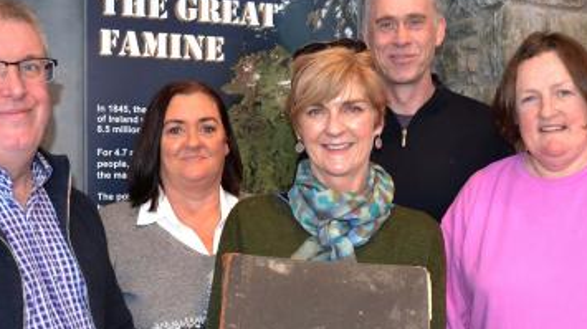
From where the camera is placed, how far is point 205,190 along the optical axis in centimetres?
207

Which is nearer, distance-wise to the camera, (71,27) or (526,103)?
(526,103)

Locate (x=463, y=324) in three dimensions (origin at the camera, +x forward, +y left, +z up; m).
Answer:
(1.88, -0.42, -0.39)

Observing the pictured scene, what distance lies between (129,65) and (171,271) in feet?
3.95

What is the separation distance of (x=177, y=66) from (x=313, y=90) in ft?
4.91

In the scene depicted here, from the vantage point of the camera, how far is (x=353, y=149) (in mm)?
1581

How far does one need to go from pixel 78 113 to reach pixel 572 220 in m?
1.83

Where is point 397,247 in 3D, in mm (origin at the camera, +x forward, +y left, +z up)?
(1533, -207, -165)

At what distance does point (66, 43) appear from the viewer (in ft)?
9.31

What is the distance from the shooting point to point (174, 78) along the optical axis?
9.73 ft

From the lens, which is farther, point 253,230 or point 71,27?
point 71,27

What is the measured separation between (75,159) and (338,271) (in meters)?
1.72

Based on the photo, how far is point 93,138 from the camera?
2838mm

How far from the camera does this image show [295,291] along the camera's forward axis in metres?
1.35

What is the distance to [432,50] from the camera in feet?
7.29

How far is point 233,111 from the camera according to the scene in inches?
119

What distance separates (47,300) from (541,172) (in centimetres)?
116

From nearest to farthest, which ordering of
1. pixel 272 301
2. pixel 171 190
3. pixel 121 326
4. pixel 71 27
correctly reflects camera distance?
pixel 272 301
pixel 121 326
pixel 171 190
pixel 71 27

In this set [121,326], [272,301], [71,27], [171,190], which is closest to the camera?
[272,301]

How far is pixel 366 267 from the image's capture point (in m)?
1.39

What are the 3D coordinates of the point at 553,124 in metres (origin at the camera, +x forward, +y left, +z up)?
(1.78, -0.60, 0.09)

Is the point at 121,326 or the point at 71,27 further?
the point at 71,27

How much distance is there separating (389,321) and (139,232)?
0.85 metres
